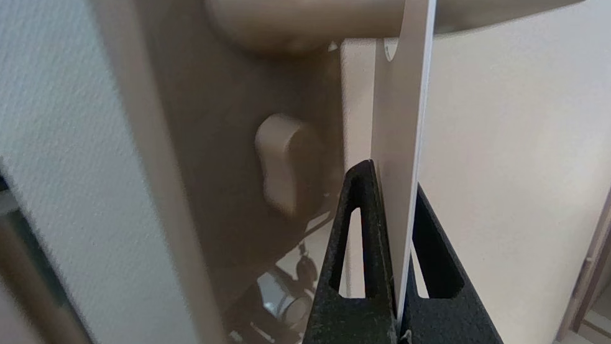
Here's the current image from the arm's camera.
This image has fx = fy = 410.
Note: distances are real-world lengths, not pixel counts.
1. Checking: how far is the spot at pixel (533, 99) from the spot at pixel (478, 221)? Roughly is fine.
14 centimeters.
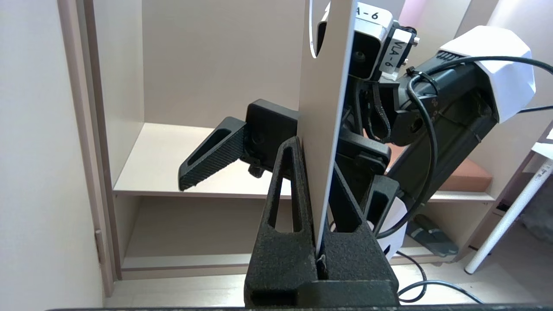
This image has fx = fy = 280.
2. Checking: how far is the spot at pixel (262, 158) from the spot at pixel (3, 277)? Roughly is fine.
46 centimeters.
